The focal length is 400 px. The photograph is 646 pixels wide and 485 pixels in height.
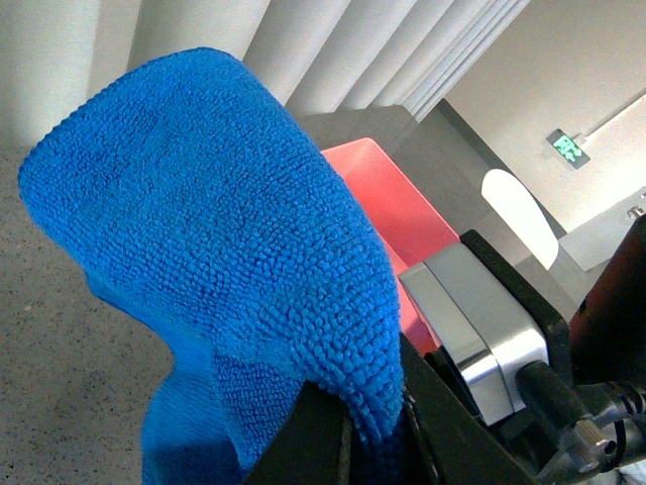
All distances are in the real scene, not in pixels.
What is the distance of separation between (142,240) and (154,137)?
33 millimetres

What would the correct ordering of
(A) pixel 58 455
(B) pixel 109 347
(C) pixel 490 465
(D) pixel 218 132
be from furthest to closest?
(B) pixel 109 347
(A) pixel 58 455
(D) pixel 218 132
(C) pixel 490 465

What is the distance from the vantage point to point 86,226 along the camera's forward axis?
0.338ft

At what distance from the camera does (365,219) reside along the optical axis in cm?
9.1

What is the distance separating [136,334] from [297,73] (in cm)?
49.3

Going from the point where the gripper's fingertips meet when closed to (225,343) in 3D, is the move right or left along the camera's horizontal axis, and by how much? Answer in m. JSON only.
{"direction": "left", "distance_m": 0.030}

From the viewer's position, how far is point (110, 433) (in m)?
0.323

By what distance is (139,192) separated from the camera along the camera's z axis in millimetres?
105

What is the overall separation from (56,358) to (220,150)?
1.055 ft

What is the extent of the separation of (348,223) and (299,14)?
1.957 feet

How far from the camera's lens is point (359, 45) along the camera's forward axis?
2.473 ft

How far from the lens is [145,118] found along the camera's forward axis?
0.115 m

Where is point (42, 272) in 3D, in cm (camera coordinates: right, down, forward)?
(-25.7, 2.2, 36.7)

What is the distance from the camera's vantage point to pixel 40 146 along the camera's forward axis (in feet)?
0.352

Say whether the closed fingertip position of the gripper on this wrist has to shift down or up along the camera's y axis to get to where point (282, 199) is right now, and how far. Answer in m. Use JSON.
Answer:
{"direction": "up", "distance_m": 0.033}

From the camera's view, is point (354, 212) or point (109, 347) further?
point (109, 347)

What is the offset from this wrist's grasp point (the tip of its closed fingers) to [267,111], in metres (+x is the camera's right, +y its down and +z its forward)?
(-0.025, -0.061, 0.013)

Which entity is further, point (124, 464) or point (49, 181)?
point (124, 464)

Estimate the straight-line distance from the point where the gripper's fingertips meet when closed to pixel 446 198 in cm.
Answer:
93.6

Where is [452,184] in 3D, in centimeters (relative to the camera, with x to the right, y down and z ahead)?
(34.3, -17.0, 106.0)

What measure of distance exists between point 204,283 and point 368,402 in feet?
0.146

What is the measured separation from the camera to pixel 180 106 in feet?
0.384

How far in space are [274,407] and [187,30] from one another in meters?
0.479

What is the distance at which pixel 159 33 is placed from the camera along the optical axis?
1.448 ft

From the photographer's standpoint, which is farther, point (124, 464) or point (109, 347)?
point (109, 347)

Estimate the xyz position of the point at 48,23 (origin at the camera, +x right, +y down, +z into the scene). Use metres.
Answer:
(-0.231, -0.190, 0.338)

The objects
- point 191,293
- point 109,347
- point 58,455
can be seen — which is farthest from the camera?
point 109,347
